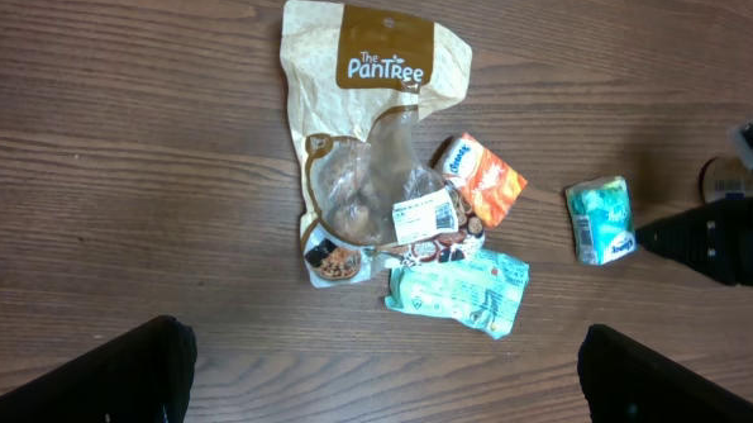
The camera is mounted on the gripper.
Question: After mirroring the image left-to-right, would the teal wrapper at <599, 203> sit to the left or right of the light-green packet at <466, 290>?
Answer: left

Question: In which direction, left or right, would the teal wrapper travel across the frame if it were taken away from the middle?
Answer: right

